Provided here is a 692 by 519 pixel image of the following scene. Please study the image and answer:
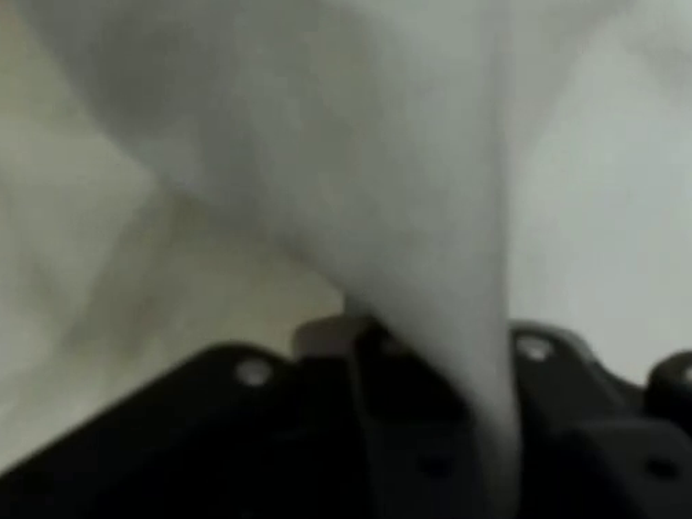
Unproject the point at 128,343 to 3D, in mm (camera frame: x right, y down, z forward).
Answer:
(-48, 18, 219)

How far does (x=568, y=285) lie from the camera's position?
0.231 meters

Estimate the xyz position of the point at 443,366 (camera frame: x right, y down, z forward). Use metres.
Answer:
(0.011, 0.013, 0.124)

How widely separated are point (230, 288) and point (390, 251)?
82 mm

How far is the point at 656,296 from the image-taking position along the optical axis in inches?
9.38

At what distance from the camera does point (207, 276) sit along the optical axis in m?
0.214

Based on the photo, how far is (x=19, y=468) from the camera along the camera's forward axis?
99 mm

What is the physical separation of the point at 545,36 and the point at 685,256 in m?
0.063

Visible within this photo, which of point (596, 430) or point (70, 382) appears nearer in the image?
point (596, 430)

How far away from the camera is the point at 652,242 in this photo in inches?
9.23

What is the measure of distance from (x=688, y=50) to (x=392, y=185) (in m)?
0.112

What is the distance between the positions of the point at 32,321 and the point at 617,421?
14.5 cm

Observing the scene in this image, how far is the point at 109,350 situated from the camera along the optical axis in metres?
0.219

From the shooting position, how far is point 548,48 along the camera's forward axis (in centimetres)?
21.3

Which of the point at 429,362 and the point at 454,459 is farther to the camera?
the point at 429,362

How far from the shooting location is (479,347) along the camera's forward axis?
0.437 feet

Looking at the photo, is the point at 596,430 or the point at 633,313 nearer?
the point at 596,430

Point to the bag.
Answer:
[257, 32]
